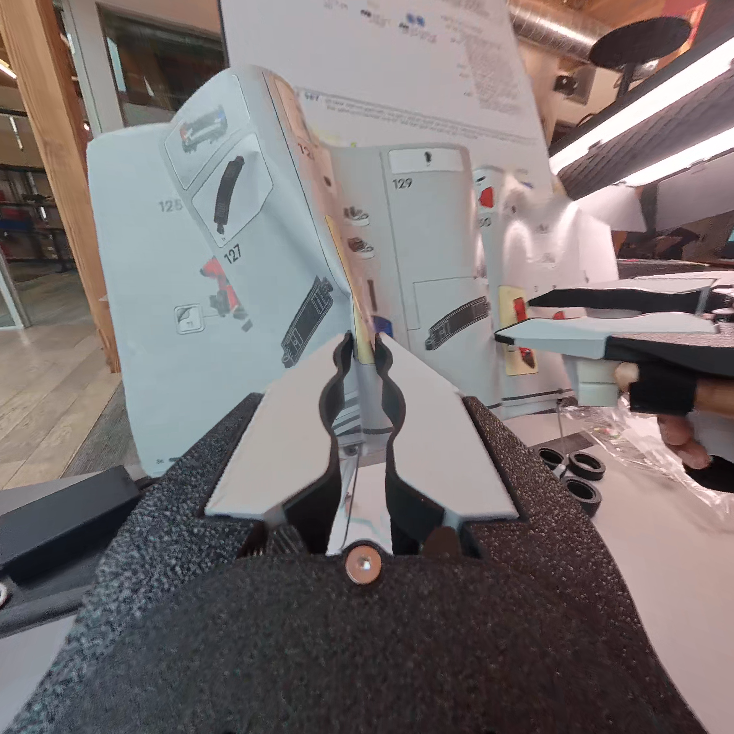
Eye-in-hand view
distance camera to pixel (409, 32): 25.2 centimeters.
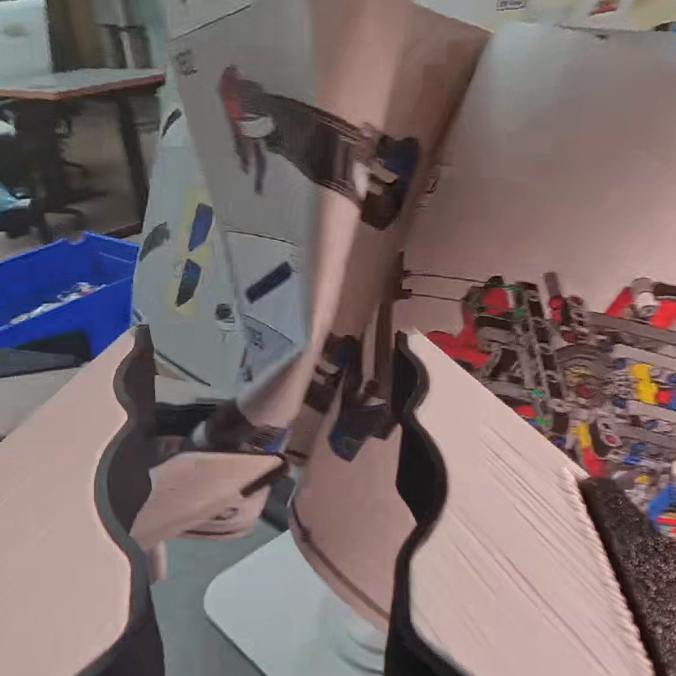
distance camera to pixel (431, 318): 26.3 centimeters.
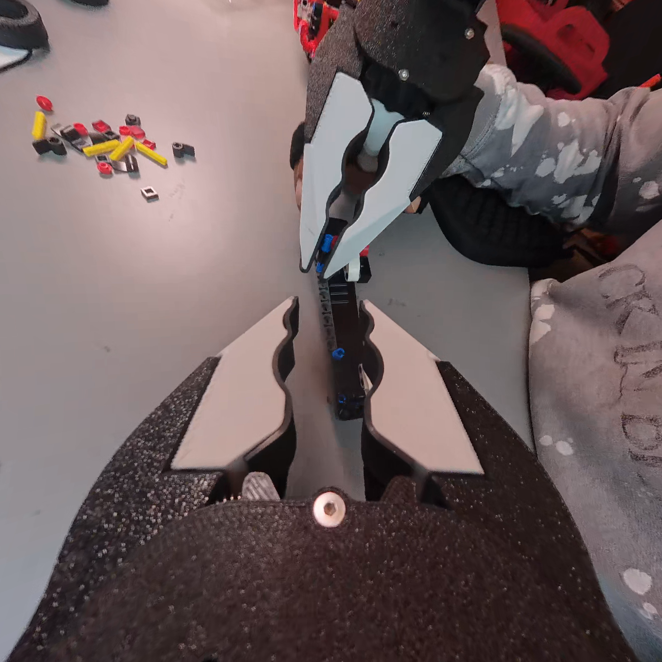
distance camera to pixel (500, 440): 6.9 centimeters.
